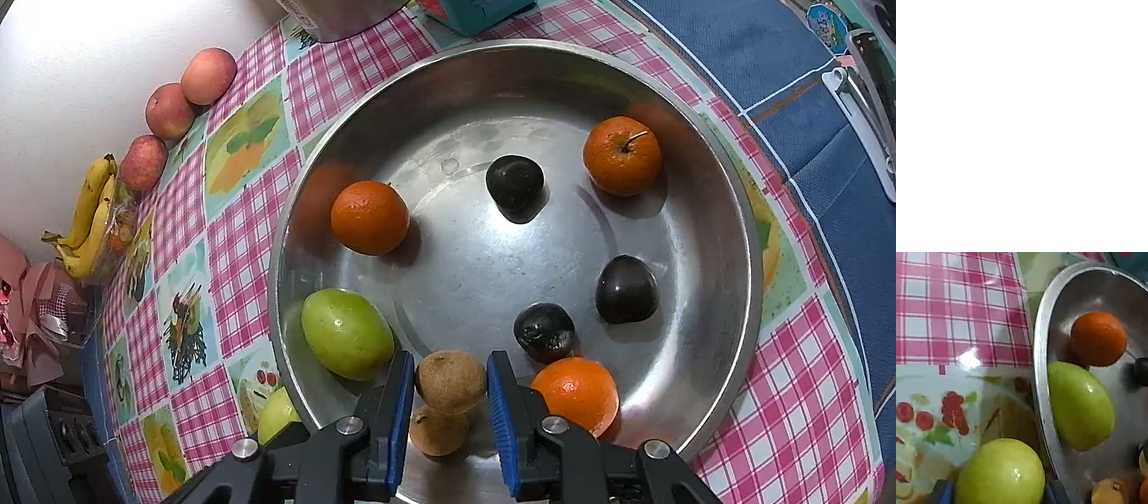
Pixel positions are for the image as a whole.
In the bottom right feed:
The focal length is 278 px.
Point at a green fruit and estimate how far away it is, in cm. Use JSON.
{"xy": [998, 493], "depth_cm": 10.6}
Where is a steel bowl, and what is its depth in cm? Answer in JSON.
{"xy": [1039, 349], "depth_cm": 13.4}
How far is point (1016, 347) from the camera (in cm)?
16.9
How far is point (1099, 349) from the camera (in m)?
0.169
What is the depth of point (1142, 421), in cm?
21.8
